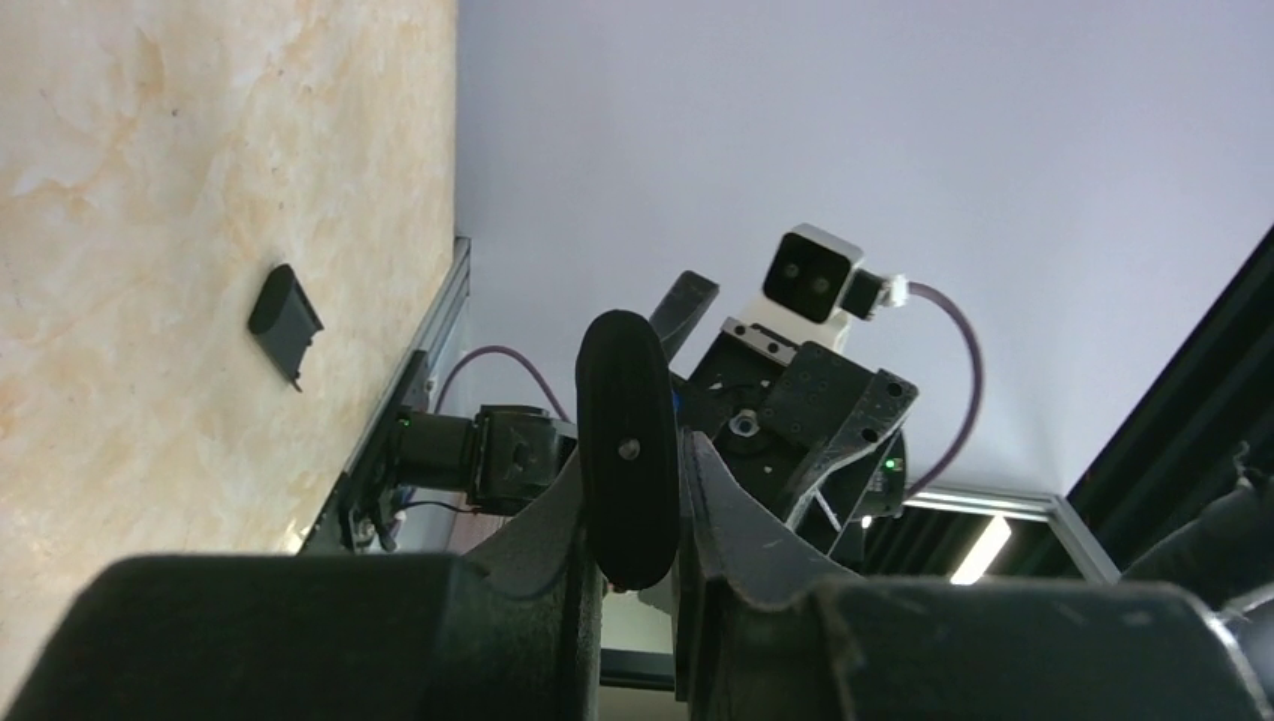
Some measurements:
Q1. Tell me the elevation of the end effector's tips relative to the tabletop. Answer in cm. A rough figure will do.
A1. about 17 centimeters

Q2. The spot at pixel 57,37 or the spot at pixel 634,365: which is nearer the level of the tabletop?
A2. the spot at pixel 57,37

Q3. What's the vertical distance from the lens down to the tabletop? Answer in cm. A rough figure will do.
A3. about 15 centimeters

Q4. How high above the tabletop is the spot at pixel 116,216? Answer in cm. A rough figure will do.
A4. about 0 centimeters

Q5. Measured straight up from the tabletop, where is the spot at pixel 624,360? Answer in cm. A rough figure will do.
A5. about 15 centimeters

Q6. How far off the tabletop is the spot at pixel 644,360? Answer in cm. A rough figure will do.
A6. about 16 centimeters

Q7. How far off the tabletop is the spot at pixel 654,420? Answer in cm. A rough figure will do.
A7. about 16 centimeters

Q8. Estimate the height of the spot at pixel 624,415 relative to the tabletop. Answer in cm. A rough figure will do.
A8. about 16 centimeters

